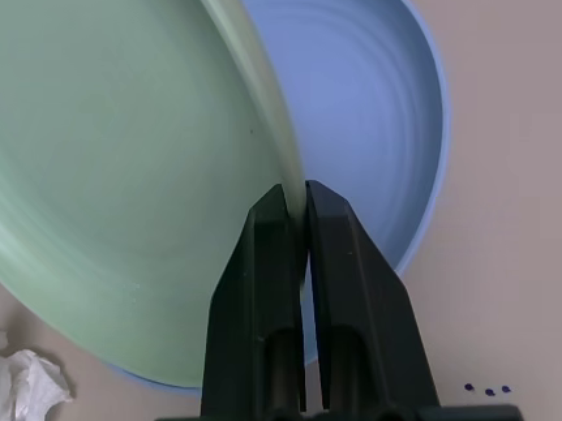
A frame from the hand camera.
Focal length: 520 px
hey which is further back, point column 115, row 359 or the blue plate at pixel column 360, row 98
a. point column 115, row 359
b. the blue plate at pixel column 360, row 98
b. the blue plate at pixel column 360, row 98
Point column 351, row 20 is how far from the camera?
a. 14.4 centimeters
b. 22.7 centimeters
b. 22.7 centimeters
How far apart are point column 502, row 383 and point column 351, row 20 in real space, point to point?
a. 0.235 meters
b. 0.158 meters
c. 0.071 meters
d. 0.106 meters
b. 0.158 meters
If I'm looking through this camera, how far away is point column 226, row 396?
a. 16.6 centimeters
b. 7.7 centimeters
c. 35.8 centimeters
b. 7.7 centimeters
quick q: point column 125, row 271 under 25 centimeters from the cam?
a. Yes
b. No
a. Yes
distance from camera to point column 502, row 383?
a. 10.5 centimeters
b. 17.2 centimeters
b. 17.2 centimeters
